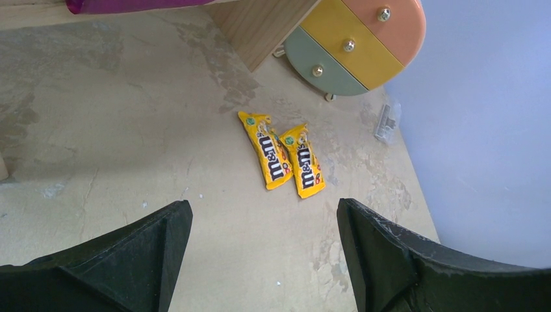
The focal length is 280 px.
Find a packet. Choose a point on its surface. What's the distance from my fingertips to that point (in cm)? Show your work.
Where the fingertips would meet: pixel (264, 206), depth: about 14.8 cm
Packet: pixel (264, 140), depth: about 44.7 cm
Ahead = object depth - fingertip depth = 44.7 - 14.8 = 29.9 cm
Right of the fingertips: about -1.6 cm
Down from the fingertips: about -5.5 cm
Total distance = sqrt(ahead^2 + right^2 + down^2) = sqrt(29.9^2 + (-1.6)^2 + (-5.5)^2) = 30.4 cm
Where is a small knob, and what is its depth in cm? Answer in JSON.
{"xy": [383, 16], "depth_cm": 43.8}
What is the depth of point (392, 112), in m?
0.77
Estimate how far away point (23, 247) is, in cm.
25.2
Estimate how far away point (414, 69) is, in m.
0.80
